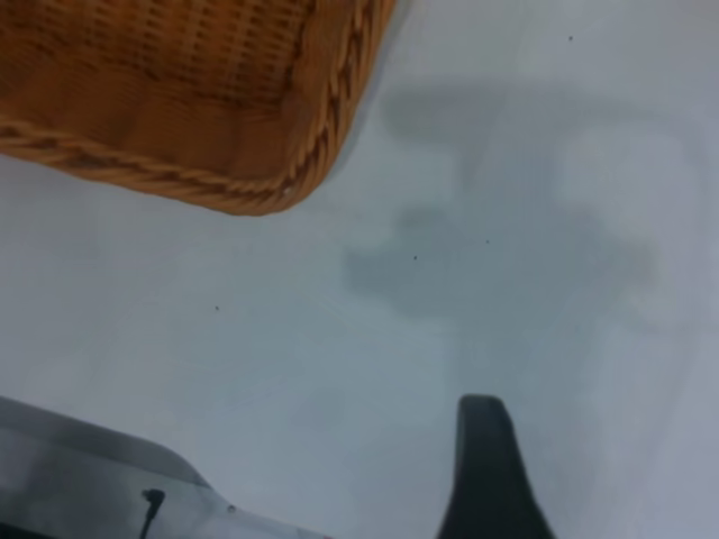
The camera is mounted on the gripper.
1. Point (575,329) or point (503,514): which one is farther away from the camera?
Point (575,329), it's more distant.
2. Is the camera more than 50 centimeters away from point (71,245)?
nope
3. distance from camera to point (239,250)?
36.0 centimeters.
4. How far is point (269,226) from me, looking through this camera?
Close to 35.7 centimeters.
5. I'd like the distance from the camera to point (265,115).
Maybe 32.7 centimeters.
6. Check: point (571,240) nearer than 15 centimeters to camera?
nope
7. I need the actual distance from point (503,514) to point (575,329), not the on-screen one.
~29.6 centimeters
